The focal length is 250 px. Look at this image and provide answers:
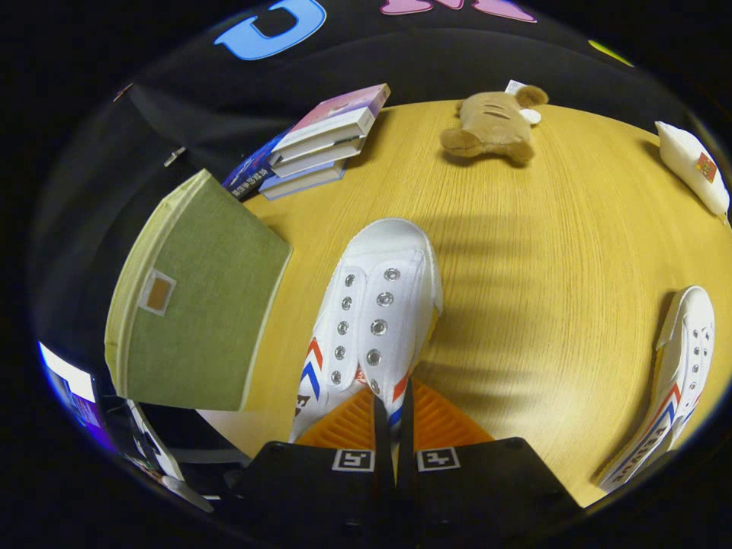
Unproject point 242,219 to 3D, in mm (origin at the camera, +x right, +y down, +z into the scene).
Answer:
(-145, -73, 260)

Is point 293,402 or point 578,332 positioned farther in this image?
point 293,402

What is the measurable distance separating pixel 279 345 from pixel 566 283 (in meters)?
0.31

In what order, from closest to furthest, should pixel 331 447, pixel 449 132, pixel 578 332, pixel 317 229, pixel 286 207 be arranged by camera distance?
pixel 331 447, pixel 578 332, pixel 449 132, pixel 317 229, pixel 286 207

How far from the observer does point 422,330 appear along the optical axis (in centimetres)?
13.1

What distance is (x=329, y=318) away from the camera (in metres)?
0.16

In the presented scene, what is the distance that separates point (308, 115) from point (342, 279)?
444 mm

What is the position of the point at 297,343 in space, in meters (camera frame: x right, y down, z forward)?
(-0.078, 0.088, 0.265)

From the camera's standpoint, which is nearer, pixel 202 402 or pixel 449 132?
pixel 202 402

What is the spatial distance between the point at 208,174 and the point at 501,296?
1.067ft

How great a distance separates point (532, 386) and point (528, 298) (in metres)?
0.09

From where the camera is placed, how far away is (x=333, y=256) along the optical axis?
0.30 meters

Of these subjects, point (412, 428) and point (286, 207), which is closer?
point (412, 428)

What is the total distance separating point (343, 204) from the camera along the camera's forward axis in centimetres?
35.0

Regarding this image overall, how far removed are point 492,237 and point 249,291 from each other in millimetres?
282

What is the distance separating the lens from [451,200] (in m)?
0.27

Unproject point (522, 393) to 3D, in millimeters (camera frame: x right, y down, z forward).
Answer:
(119, 106, 145)

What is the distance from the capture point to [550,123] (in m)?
0.27

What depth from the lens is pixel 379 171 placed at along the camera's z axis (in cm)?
35.7

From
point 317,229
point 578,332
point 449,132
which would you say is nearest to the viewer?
point 578,332

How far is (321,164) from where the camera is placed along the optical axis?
0.36 m

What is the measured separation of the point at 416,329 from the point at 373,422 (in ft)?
0.20

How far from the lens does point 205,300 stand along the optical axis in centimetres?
22.4
